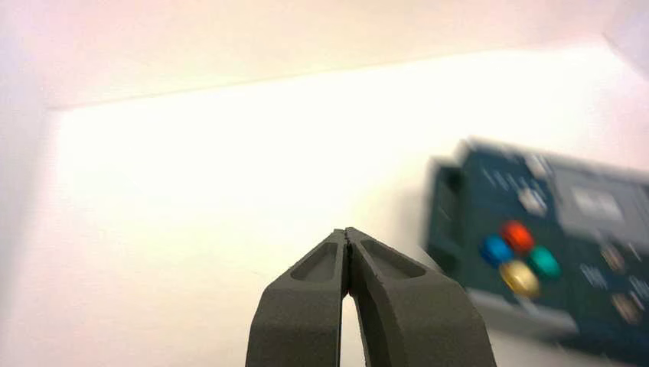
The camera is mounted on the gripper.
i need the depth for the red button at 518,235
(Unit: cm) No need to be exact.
36 centimeters
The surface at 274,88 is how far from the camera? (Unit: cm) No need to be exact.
58 centimeters
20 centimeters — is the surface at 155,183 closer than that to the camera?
no
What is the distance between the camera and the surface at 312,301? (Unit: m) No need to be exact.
0.08 meters
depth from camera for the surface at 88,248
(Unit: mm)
403 millimeters
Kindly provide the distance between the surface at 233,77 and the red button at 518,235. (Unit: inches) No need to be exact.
19 inches
